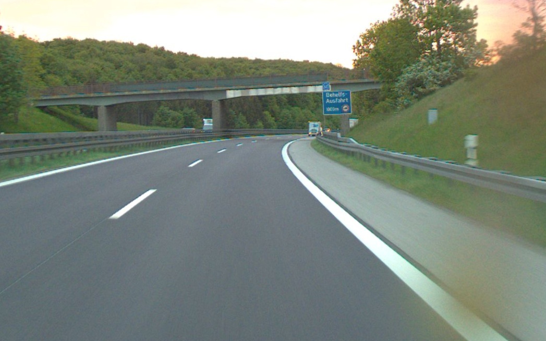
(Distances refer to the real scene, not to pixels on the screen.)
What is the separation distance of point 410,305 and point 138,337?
2538 mm

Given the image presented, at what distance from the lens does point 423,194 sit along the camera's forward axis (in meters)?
18.7

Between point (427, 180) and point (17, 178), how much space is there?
35.5 ft

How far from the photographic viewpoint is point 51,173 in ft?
82.7

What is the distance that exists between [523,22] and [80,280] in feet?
159

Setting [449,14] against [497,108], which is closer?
[497,108]

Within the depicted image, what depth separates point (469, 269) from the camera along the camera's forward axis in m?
9.36

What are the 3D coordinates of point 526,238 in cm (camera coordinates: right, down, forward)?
(350, 88, 1177)

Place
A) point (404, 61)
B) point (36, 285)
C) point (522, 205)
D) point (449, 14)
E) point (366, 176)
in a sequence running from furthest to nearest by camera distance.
1. point (404, 61)
2. point (449, 14)
3. point (366, 176)
4. point (522, 205)
5. point (36, 285)

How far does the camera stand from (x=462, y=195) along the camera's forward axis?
16565mm

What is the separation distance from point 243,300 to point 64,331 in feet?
5.72

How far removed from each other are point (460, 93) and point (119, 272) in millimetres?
45484

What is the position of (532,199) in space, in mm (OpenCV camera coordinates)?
(4579, 490, 15028)

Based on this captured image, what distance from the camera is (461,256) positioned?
10.2 m

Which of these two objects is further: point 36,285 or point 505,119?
point 505,119

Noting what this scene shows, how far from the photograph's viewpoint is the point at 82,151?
36913 millimetres

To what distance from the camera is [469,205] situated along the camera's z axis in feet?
50.5

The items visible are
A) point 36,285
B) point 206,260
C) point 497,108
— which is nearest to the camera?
point 36,285

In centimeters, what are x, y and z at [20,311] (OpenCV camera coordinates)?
(-209, 111, 697)

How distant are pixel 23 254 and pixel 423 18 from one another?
67.5 meters

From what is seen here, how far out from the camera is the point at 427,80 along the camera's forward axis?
226ft

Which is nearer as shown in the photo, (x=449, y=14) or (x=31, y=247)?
(x=31, y=247)

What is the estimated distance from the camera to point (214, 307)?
23.7 ft
